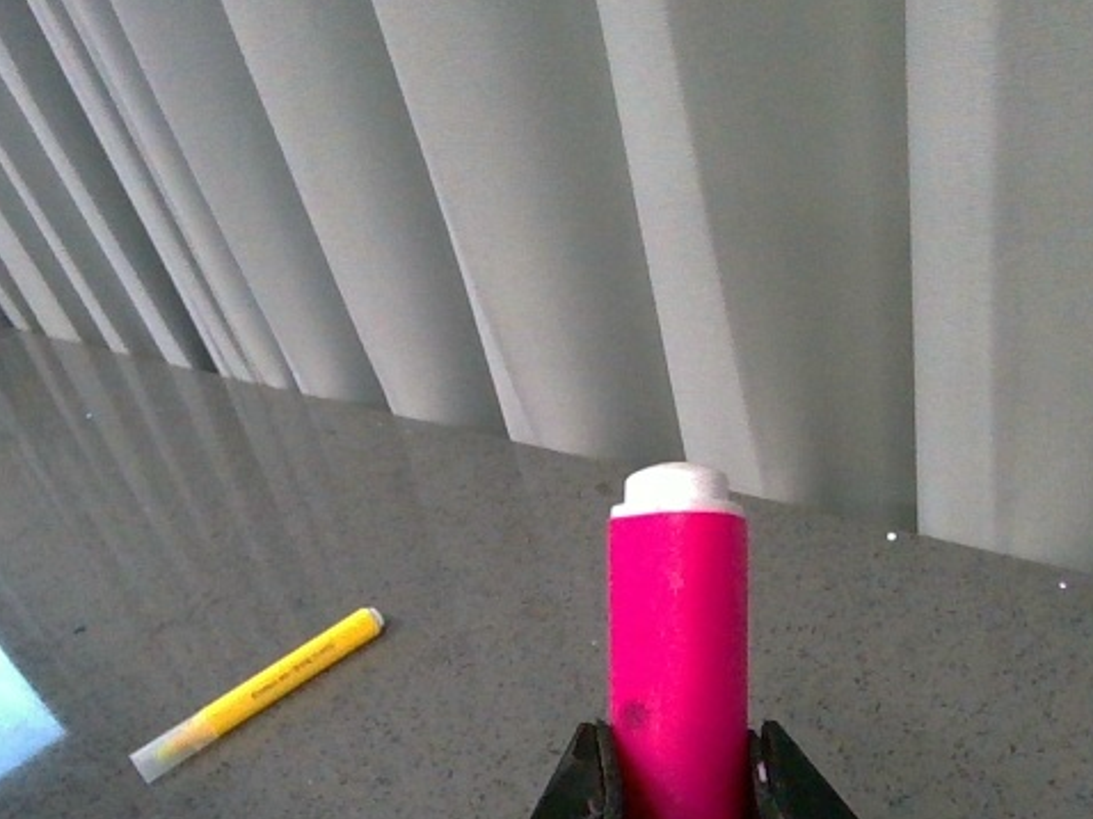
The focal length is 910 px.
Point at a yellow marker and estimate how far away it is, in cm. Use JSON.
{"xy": [259, 694], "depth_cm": 45.3}
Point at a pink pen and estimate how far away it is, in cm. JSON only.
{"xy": [673, 719], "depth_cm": 9.1}
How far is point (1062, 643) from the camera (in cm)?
37.1
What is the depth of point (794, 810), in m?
0.080
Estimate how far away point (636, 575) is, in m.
0.096
